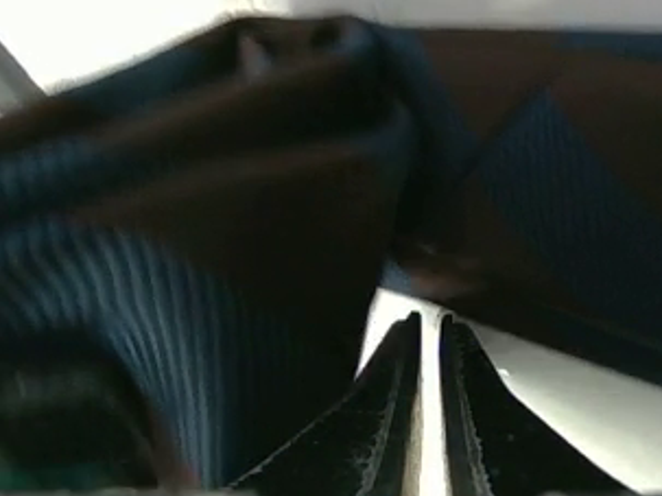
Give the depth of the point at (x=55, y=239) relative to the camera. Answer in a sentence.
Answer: From where the picture was taken, the point at (x=55, y=239) is about 8.5 centimeters away.
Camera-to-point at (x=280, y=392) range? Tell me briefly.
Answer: The point at (x=280, y=392) sits 10.1 centimeters from the camera.
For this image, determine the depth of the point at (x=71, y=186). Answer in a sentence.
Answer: Seen from the camera, the point at (x=71, y=186) lies at a depth of 8.8 centimeters.
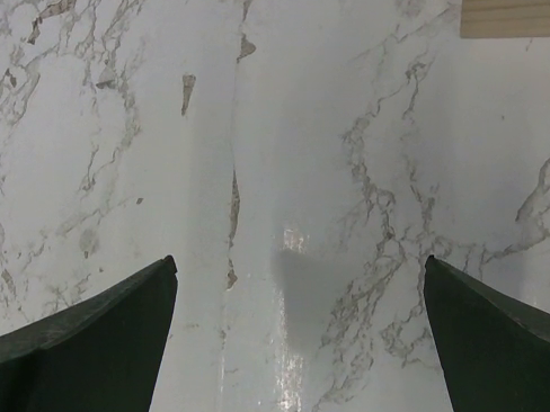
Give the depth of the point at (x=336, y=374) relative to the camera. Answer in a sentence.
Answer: From where the picture was taken, the point at (x=336, y=374) is about 18.5 centimeters away.
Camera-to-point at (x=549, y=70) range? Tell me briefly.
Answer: The point at (x=549, y=70) sits 16.4 centimeters from the camera.
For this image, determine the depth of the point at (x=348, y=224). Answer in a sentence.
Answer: Seen from the camera, the point at (x=348, y=224) lies at a depth of 18.7 centimeters.
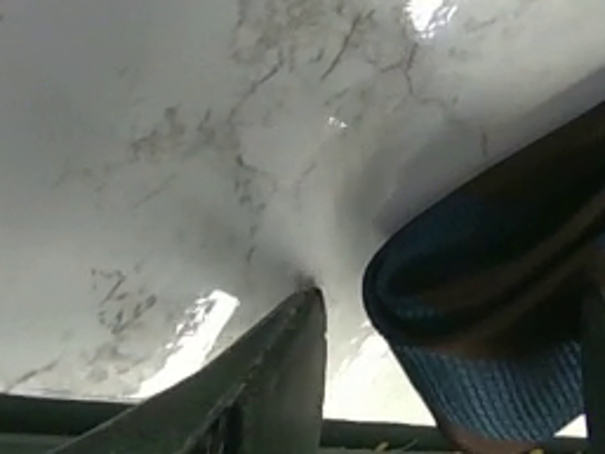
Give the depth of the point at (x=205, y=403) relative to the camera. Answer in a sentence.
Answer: From where the picture was taken, the point at (x=205, y=403) is about 10.0 centimeters away.
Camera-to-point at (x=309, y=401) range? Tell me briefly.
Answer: The point at (x=309, y=401) sits 13.4 centimeters from the camera.
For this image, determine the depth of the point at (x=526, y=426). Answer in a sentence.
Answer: Seen from the camera, the point at (x=526, y=426) lies at a depth of 16.0 centimeters.
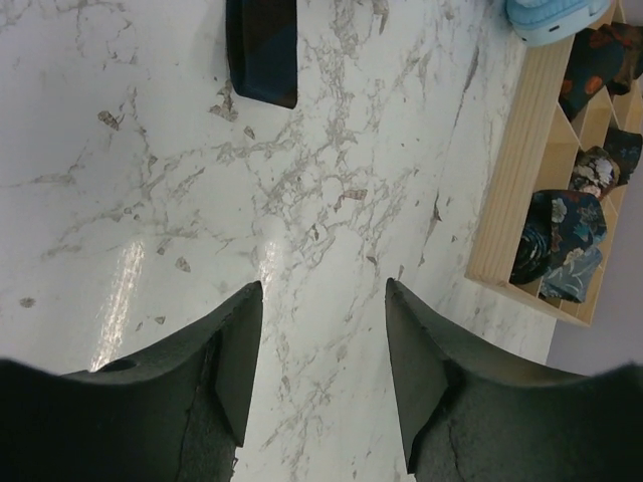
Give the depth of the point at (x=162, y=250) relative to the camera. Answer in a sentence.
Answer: From where the picture was taken, the point at (x=162, y=250) is about 21.9 centimeters away.
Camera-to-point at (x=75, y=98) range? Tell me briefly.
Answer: The point at (x=75, y=98) sits 18.1 centimeters from the camera.
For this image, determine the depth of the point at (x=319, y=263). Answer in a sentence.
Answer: Seen from the camera, the point at (x=319, y=263) lies at a depth of 30.2 centimeters.
